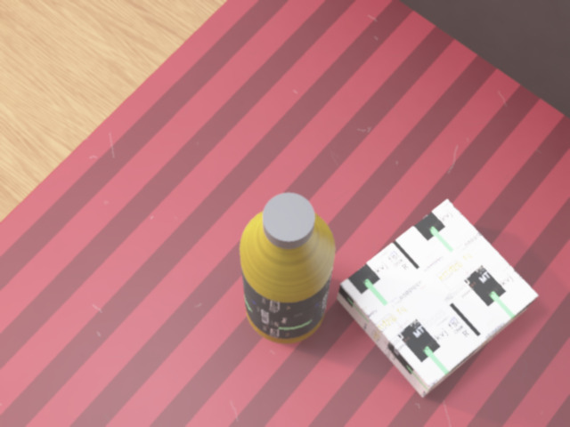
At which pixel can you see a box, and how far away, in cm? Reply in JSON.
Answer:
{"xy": [435, 297], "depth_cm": 68.9}

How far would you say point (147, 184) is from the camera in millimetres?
760

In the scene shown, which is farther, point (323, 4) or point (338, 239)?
point (323, 4)

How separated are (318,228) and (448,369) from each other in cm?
15.7

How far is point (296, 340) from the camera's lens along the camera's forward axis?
2.323 feet

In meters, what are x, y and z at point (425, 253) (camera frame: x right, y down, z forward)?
(0.101, 0.029, 0.701)

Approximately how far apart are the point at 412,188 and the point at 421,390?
162 mm

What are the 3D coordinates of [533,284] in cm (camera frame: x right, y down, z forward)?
(18.7, 5.3, 73.3)

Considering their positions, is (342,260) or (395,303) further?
(342,260)

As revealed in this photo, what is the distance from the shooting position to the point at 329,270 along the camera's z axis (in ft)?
1.98

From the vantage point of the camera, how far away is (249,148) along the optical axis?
2.533 ft

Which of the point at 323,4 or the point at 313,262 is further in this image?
the point at 323,4

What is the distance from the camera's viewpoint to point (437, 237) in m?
0.70

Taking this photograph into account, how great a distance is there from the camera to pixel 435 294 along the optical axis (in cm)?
68.9

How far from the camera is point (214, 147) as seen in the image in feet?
2.53

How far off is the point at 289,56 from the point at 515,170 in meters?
0.20

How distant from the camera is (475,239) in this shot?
705 mm

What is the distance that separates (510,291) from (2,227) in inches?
15.09
